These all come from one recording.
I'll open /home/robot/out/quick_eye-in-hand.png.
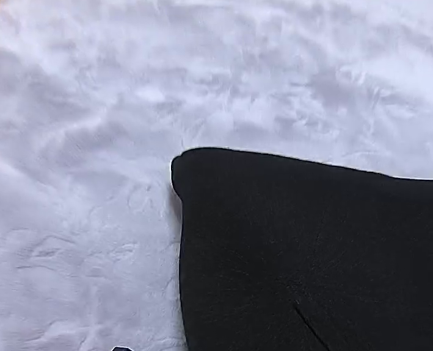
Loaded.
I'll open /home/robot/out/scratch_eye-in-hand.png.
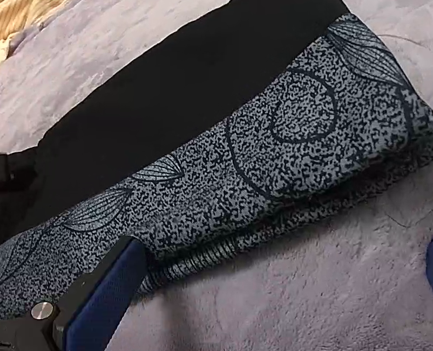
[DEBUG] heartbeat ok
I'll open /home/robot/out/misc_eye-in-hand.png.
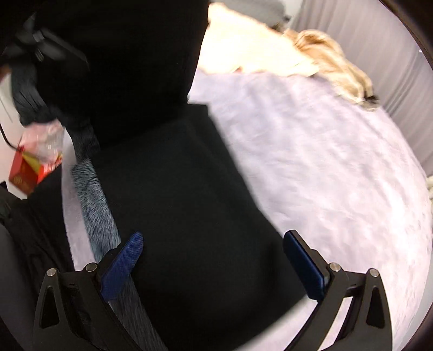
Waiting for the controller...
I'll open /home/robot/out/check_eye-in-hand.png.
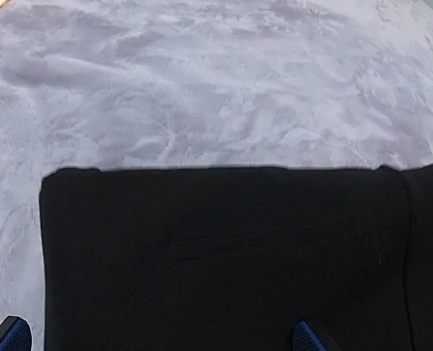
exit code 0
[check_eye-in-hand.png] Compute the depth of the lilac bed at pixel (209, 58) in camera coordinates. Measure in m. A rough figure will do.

0.27

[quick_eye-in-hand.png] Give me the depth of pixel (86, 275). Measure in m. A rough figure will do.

0.19

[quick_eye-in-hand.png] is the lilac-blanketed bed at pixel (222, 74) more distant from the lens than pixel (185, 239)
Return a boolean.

true

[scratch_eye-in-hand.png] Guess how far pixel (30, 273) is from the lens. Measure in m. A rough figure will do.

0.15

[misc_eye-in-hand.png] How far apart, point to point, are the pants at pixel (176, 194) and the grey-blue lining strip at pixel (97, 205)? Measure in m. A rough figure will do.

0.09

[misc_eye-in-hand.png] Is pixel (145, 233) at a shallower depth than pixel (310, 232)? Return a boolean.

true

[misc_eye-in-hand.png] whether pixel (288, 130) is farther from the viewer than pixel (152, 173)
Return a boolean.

true

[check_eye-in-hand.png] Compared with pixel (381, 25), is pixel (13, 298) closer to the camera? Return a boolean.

true

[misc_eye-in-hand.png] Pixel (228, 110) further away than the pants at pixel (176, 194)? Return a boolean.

true

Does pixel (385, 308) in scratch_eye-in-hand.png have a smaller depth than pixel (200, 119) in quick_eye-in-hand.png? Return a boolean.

true

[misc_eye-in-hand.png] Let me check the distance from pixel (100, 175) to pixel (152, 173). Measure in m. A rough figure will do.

0.07

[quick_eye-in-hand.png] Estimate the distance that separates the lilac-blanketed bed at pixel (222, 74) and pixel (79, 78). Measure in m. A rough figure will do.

0.12

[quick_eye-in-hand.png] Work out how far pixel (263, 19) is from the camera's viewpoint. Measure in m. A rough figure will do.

0.38

